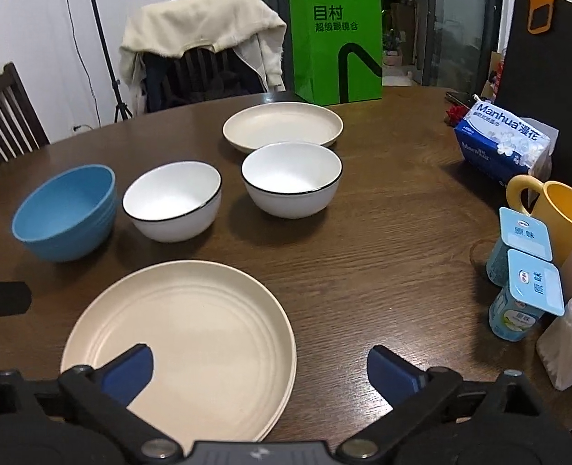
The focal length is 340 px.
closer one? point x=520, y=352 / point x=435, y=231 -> Of point x=520, y=352 and point x=435, y=231, nearest the camera position is point x=520, y=352.
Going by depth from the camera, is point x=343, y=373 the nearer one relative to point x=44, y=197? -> yes
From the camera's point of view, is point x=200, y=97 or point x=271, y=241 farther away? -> Of point x=271, y=241 and point x=200, y=97, the more distant from the viewpoint is point x=200, y=97.
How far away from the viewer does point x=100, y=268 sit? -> Measured from the camera, point x=100, y=268 is 14.3 inches away.
